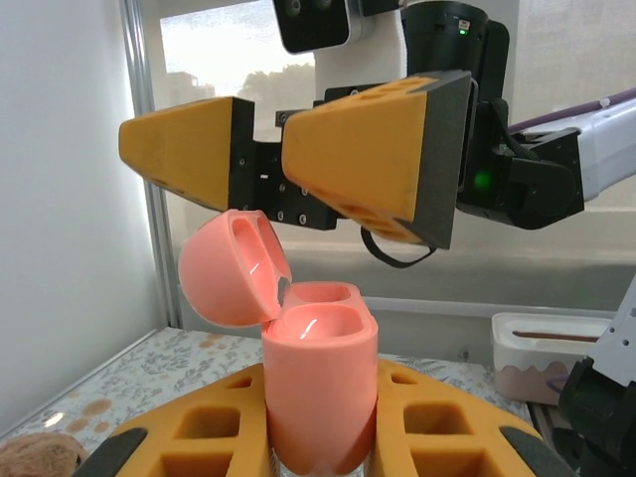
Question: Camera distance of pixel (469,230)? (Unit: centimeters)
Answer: 74.8cm

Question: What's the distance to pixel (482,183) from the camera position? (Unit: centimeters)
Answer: 25.1cm

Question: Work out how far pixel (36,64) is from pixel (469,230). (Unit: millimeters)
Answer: 805mm

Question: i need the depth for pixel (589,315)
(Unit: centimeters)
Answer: 70.1cm

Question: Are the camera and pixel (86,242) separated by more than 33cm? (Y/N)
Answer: Y

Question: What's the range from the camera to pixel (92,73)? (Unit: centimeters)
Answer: 73.1cm

